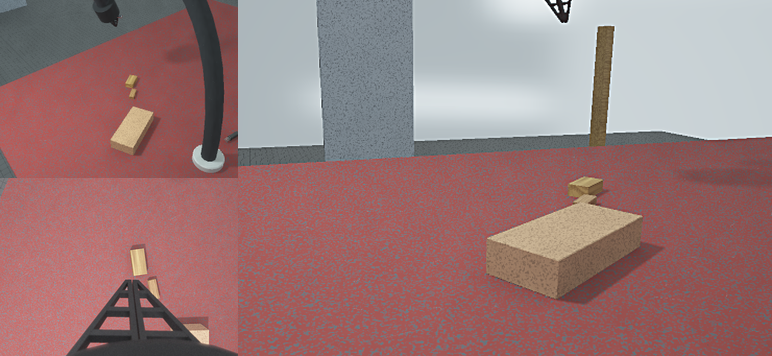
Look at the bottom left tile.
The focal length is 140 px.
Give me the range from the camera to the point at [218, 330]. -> Looks like 0.377 m.
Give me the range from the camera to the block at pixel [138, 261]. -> Looks like 0.344 m.
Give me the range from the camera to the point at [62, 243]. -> Looks like 0.354 m.
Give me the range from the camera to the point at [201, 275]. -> Looks like 0.370 m.
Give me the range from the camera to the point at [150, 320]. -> Looks like 0.369 m.
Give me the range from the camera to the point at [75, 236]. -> Looks like 0.355 m.
